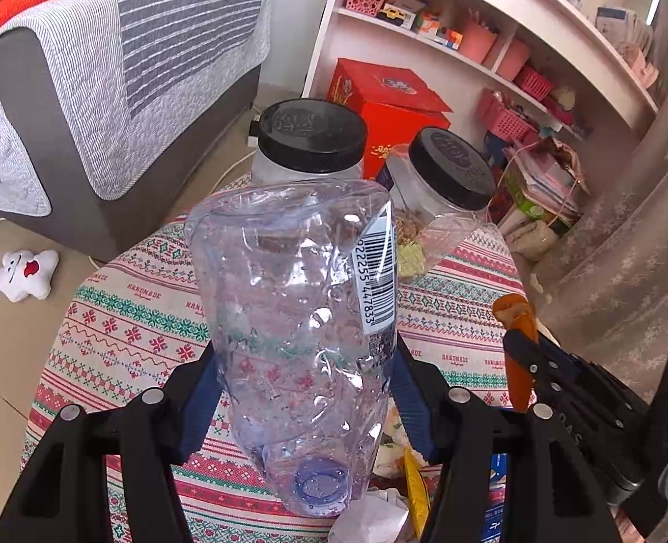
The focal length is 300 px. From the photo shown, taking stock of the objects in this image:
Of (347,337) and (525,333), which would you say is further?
(525,333)

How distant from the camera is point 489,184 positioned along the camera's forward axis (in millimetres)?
250

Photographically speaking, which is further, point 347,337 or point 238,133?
point 238,133

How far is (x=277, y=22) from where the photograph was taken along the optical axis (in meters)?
0.739

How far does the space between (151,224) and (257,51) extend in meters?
0.572

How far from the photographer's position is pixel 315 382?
0.297ft

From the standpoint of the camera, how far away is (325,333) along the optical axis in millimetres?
90

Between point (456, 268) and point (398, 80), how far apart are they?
25.38 inches

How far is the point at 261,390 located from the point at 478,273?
0.409m

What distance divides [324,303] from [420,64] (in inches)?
43.30

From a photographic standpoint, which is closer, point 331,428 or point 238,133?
point 331,428

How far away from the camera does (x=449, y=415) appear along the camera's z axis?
0.240 ft

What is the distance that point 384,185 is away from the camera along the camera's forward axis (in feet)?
0.958

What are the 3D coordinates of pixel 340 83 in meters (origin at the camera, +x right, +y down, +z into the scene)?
(0.029, -0.531, 0.740)

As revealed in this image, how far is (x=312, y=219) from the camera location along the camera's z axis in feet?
0.290

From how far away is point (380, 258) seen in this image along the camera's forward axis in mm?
89

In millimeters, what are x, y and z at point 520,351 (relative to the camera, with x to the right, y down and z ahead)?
(128, 55, 174)
